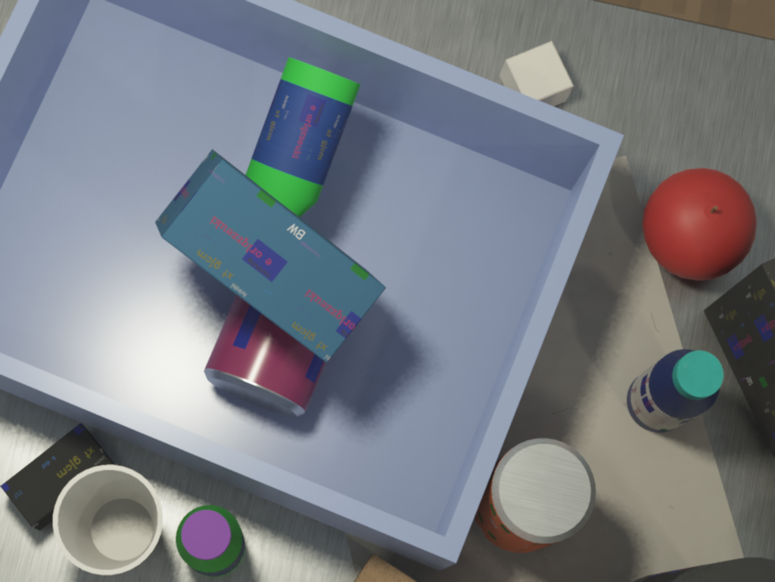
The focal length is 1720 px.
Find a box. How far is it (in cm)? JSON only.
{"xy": [53, 475], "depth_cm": 113.9}
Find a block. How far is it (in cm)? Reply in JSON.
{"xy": [538, 75], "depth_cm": 122.0}
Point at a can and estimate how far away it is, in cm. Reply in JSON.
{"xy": [536, 496], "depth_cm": 107.4}
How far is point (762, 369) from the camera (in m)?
1.158
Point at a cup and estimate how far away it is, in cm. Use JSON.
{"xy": [107, 520], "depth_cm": 117.2}
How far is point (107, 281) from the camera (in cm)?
120.6
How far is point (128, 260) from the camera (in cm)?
121.0
